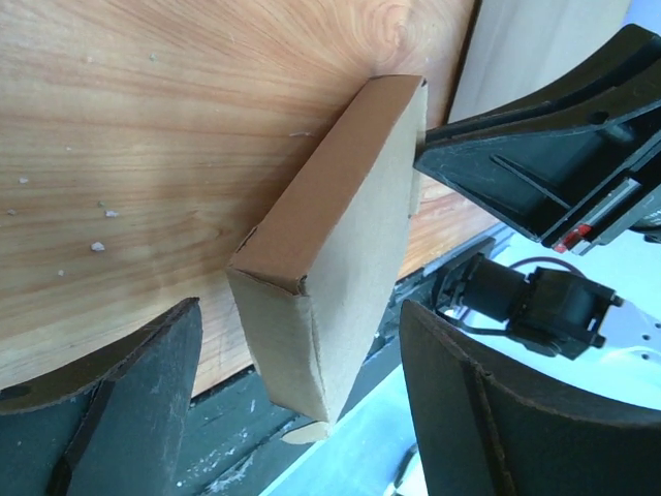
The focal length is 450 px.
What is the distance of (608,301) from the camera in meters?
0.456

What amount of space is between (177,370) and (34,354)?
4.5 centimetres

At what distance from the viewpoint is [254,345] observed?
0.143 m

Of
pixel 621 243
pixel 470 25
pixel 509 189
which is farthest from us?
pixel 621 243

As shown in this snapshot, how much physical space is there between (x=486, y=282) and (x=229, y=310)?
1.258 feet

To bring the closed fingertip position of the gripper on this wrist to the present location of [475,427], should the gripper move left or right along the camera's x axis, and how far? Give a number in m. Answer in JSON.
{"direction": "right", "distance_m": 0.037}

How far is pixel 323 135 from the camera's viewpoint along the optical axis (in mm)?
197

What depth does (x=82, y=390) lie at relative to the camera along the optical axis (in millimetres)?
68

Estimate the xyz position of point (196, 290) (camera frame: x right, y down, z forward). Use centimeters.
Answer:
(-5.1, 1.6, 16.8)

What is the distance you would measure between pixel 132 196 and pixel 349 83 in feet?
0.367

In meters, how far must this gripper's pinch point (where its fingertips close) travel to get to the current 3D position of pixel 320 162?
0.052

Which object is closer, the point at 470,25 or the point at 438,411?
the point at 438,411

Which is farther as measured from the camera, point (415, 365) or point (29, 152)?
point (415, 365)

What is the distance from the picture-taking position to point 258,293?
0.125 metres

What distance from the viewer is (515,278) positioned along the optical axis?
50.2 cm

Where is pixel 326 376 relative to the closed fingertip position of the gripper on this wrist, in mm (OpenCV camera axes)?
(9, 25, 4)

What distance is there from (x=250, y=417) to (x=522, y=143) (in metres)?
0.198

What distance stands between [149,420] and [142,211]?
0.065m

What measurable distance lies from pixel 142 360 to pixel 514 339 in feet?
1.565

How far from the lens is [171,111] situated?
0.128m

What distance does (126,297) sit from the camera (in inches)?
5.53

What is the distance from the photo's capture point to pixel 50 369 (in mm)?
127

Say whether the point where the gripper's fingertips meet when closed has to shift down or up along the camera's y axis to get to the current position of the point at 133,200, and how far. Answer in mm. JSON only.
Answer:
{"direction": "up", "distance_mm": 33}

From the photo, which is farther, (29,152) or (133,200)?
(133,200)

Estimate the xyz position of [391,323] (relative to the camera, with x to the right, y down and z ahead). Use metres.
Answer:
(0.052, 0.065, 0.387)

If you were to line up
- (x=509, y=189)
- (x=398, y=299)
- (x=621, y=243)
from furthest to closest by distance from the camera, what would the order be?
(x=621, y=243), (x=398, y=299), (x=509, y=189)

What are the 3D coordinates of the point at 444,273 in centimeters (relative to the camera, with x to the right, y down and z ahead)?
(11.5, 2.6, 46.1)
